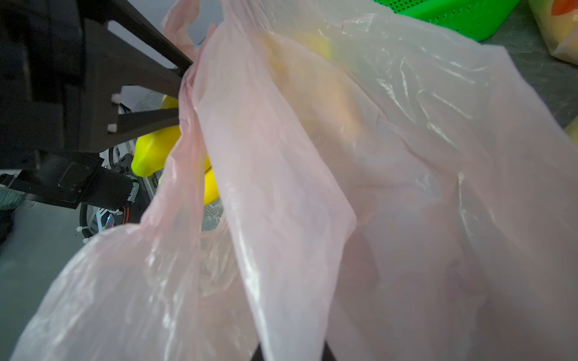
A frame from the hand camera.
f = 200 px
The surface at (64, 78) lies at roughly 78 mm from the camera.
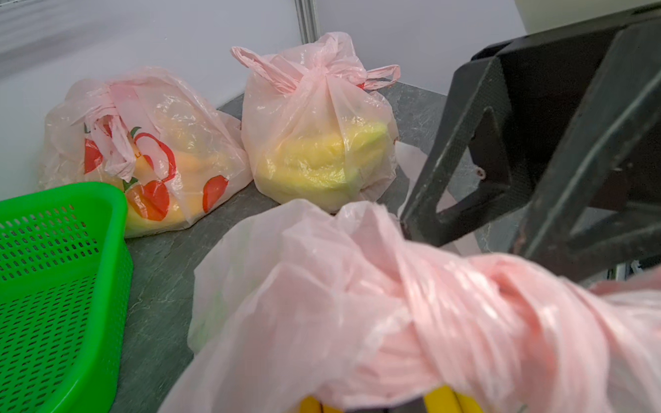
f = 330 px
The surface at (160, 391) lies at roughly 359 mm from the camera.
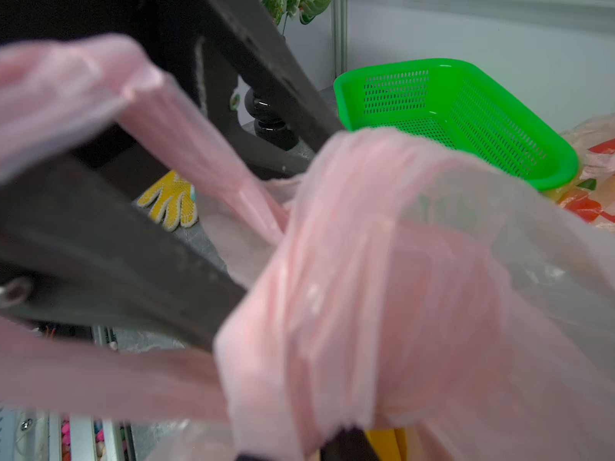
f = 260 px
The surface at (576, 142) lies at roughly 325 mm from the camera.
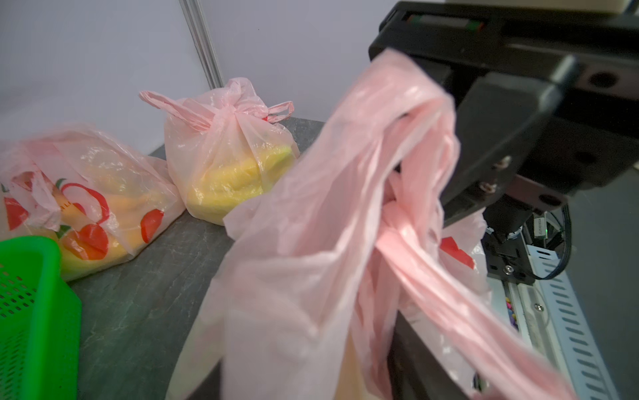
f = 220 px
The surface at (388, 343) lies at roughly 75 mm from the camera.
